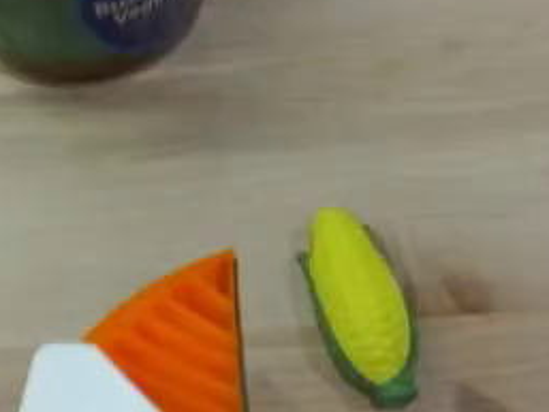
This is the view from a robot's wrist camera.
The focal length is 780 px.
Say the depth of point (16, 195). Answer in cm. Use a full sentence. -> From the lens, point (16, 195) is about 24.7 centimetres away.
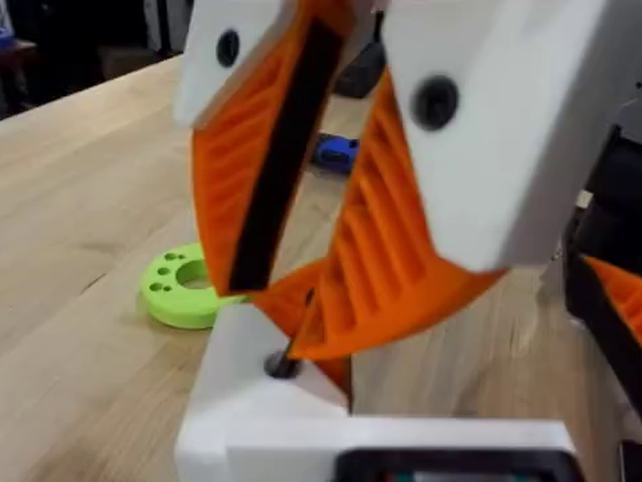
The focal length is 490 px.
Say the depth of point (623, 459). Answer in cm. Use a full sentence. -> From the lens, point (623, 459) is about 29.9 centimetres away.
